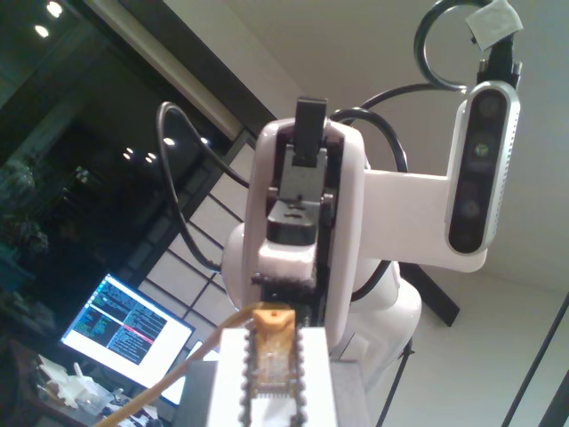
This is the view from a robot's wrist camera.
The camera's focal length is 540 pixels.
Out of the surface at [354, 58] and the lit monitor @ [125, 334], closest to the camera is the lit monitor @ [125, 334].
Looking through the camera, the surface at [428, 347] is about three hundred thirty-four centimetres away.
The surface at [117, 189] appears at a camera distance of two hundred seventy-five centimetres.
